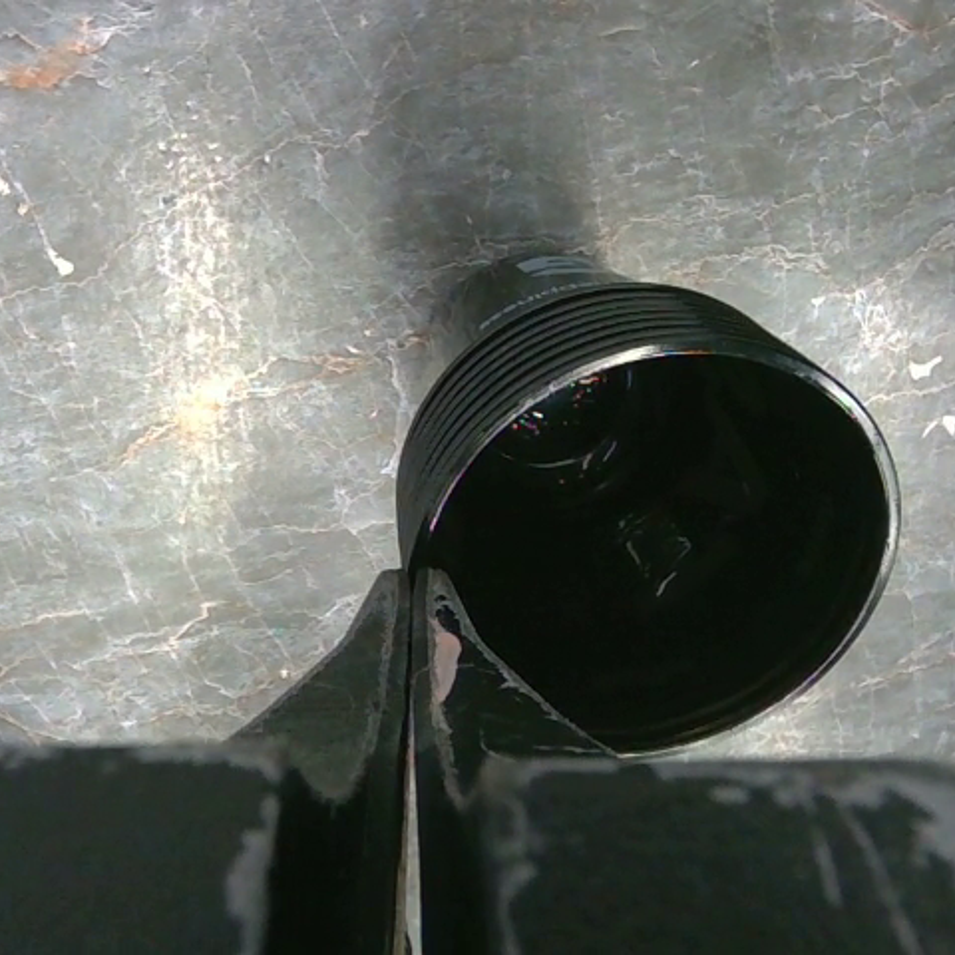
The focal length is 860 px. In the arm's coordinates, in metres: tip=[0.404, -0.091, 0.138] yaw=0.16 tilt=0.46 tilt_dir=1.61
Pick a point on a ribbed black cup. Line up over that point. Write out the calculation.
Ribbed black cup: at (653, 512)
Going straight down, the gripper lands at: (389, 372)
Gap right in the image ≈ 0.059 m
Gap up in the image ≈ -0.012 m
Image right, in the arm's axes = (cos(yaw), sin(yaw)) = (cos(0.16), sin(0.16)) = (0.987, 0.159)
Image up, in the arm's axes = (-sin(yaw), cos(yaw)) = (-0.159, 0.987)
Move = gap right × image right + gap up × image up = 0.059 × (0.987, 0.159) + (-0.012) × (-0.159, 0.987) = (0.060, -0.002) m
Target = tip + move = (0.404, -0.091) + (0.060, -0.002) = (0.464, -0.093) m
Length of the move = √(0.060² + (-0.002)²) = 0.060 m
Lined up already (within 0.02 m)? 0.060 ≥ 0.02, so no
